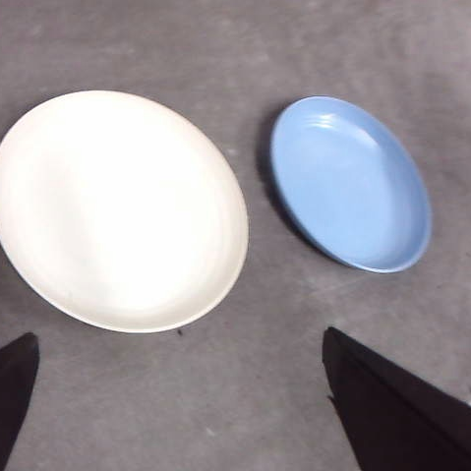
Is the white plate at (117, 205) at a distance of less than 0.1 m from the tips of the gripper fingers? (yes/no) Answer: no
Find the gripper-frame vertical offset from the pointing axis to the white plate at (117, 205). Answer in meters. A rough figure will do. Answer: down by 0.03
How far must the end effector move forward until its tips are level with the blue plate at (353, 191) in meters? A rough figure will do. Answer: 0.37
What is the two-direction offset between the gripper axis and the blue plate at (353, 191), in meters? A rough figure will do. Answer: right by 0.18, then down by 0.05
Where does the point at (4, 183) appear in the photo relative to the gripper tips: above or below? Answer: above
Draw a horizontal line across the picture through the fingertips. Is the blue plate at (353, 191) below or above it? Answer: above
